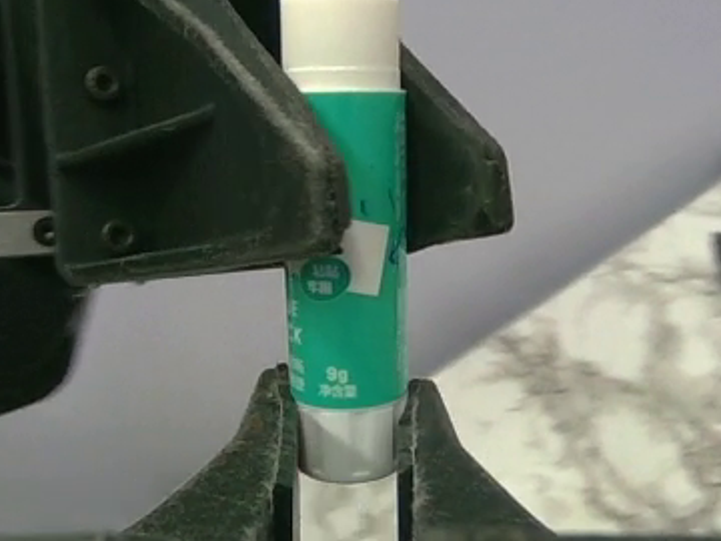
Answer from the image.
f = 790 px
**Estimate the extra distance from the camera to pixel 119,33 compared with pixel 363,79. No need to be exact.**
5 cm.

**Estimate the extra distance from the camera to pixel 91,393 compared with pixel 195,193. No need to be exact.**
55 cm.

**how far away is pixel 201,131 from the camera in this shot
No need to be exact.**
13 cm.

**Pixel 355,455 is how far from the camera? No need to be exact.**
12 cm.

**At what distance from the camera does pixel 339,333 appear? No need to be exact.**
12 cm.

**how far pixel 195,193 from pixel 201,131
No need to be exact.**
1 cm.

